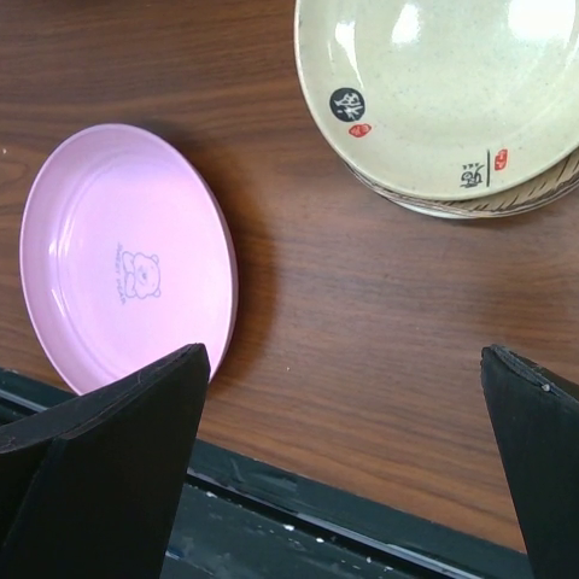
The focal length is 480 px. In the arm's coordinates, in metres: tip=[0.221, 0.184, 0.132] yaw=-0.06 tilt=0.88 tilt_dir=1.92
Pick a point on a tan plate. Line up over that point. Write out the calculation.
Tan plate: at (469, 85)
Where the gripper would land: (439, 312)
Gap right in the image ≈ 0.019 m
Gap up in the image ≈ 0.108 m
Image right, in the arm's axes = (cos(yaw), sin(yaw)) = (cos(-0.06), sin(-0.06)) = (0.998, -0.060)
Image up, in the arm's axes = (-sin(yaw), cos(yaw)) = (0.060, 0.998)
Move = gap right × image right + gap up × image up = 0.019 × (0.998, -0.060) + 0.108 × (0.060, 0.998) = (0.025, 0.107) m
Target = tip + move = (0.221, 0.184) + (0.025, 0.107) = (0.246, 0.291) m
Distance to move = √(0.025² + 0.107²) = 0.110 m
Lined up already (within 0.02 m)? 0.110 ≥ 0.02, so no
